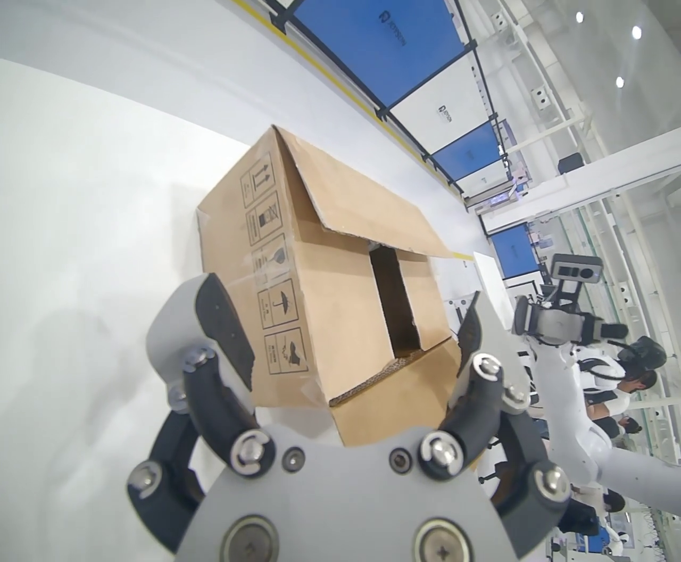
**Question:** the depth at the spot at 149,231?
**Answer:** 264 mm.

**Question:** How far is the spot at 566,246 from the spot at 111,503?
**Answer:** 6895 mm.

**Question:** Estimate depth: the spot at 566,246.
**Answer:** 5094 mm.

